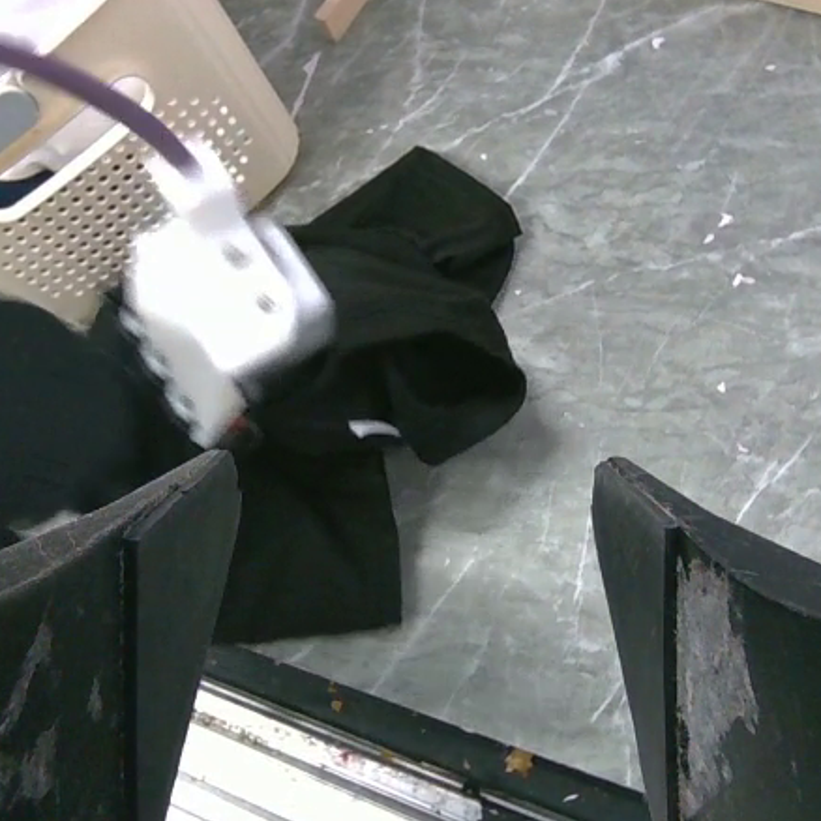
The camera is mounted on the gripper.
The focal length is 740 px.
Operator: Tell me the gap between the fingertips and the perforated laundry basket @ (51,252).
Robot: 400 millimetres
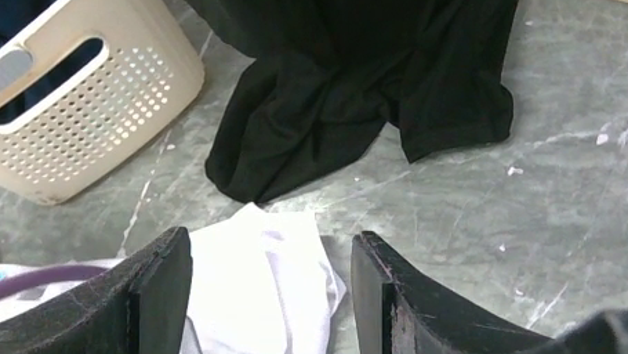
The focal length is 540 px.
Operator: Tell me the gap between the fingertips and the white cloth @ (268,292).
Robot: 295 millimetres
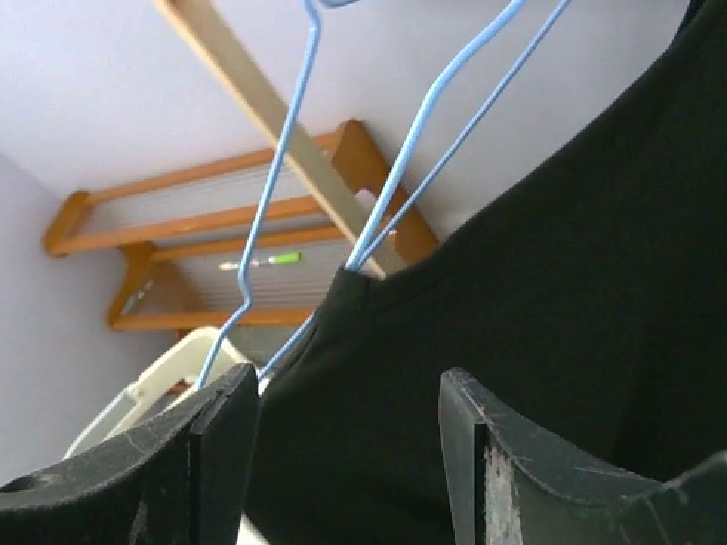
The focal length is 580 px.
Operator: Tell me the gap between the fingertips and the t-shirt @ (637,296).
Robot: 208 millimetres
